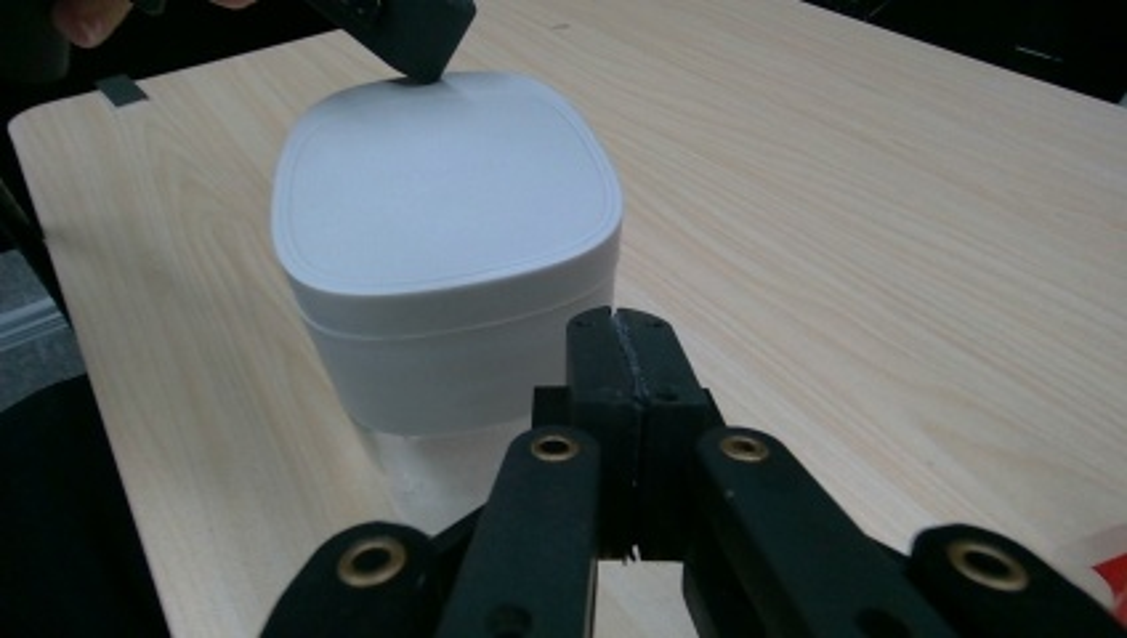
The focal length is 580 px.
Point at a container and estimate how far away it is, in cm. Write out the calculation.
Position in the image: (447, 195)
Edge pixels: (317, 346), (621, 194)
Size in the image = sqrt((621 - 317)^2 + (346 - 194)^2) = 340 px
True size ≈ 7.3 cm
Distance from the camera = focal length * true size / size in the image = 580 * 7.3 / 340 = 12.5 cm
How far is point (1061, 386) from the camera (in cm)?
23.4
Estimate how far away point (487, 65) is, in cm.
42.9
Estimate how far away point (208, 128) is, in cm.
36.4
